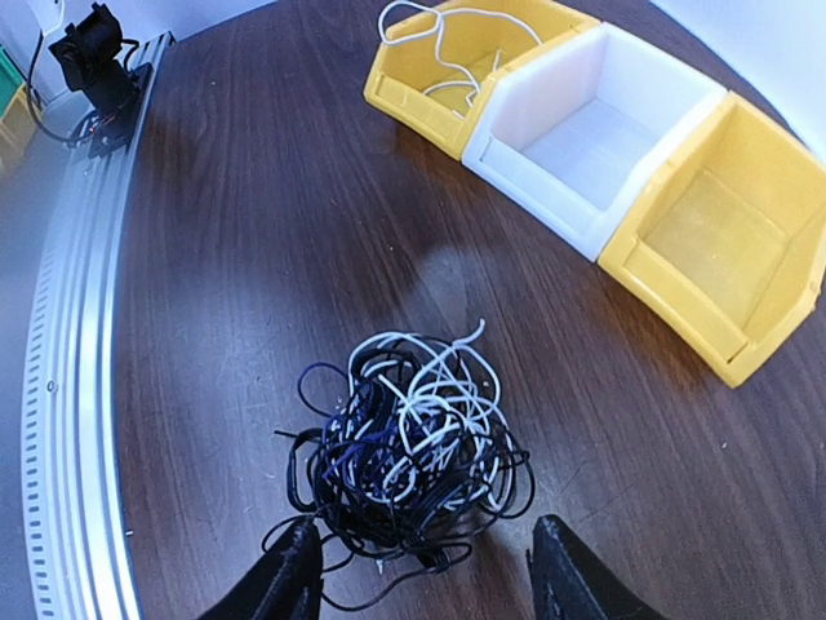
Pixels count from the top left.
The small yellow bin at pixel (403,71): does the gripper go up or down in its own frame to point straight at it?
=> up
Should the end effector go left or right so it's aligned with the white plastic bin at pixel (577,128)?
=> right
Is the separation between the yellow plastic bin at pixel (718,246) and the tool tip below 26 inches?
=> yes
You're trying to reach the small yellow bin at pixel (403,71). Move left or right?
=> left
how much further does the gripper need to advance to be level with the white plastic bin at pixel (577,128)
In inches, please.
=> 12.3 inches
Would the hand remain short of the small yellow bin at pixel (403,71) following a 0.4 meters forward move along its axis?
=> no
